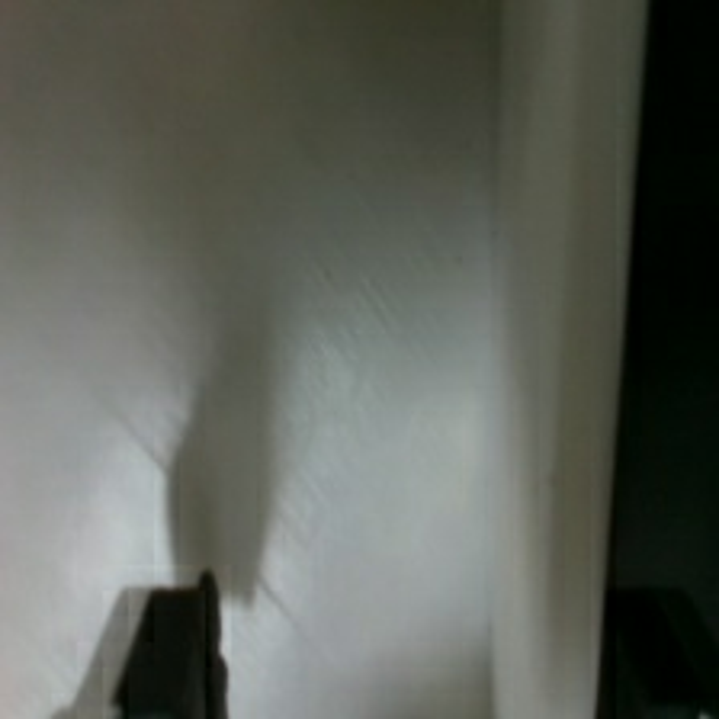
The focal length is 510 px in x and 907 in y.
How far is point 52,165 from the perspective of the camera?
0.07 metres

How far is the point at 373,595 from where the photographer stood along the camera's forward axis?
0.293ft

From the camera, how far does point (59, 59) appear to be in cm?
7.0

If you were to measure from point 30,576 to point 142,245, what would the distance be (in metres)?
0.04

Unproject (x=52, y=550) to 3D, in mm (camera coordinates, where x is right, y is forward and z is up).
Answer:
(-54, 87, -19)

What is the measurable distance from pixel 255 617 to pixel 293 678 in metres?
0.01

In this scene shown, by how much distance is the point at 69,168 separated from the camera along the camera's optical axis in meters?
0.07

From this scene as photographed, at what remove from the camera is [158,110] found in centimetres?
7.2

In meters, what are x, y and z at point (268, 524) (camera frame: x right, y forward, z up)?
(-0.016, 0.086, -0.016)

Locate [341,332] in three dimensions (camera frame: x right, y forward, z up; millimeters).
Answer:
(-4, 79, 2)

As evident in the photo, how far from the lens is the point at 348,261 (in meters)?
0.08

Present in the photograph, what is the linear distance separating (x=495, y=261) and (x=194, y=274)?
0.05m

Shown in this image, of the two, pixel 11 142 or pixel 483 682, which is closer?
pixel 11 142

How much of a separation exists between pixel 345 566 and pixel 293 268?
0.03m

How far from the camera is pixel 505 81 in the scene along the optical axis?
0.235 ft

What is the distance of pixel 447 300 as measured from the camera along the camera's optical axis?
78mm

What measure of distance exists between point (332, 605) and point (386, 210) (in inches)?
1.61

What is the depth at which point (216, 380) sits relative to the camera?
80 mm

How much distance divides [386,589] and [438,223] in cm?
3.7

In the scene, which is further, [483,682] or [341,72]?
[483,682]
